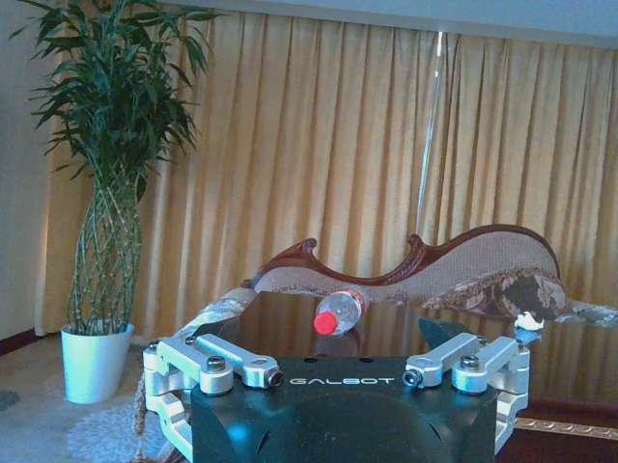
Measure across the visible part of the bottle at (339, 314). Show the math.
Real span ≈ 6.4 cm
Edges: (329, 294), (348, 330)
Apparent span = √((348 − 329)² + (330 − 294)²) = 41 px
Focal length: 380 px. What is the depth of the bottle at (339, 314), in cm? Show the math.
Distance from the camera = focal length × real span ÷ apparent span = 380 × 6.4 ÷ 41 = 59.3 cm
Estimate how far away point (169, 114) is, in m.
1.922
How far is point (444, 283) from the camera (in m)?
1.968
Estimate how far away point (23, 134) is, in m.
2.283
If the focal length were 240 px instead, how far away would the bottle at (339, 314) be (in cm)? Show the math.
Distance from the camera = focal length × real span ÷ apparent span = 240 × 6.4 ÷ 41 = 37.5 cm
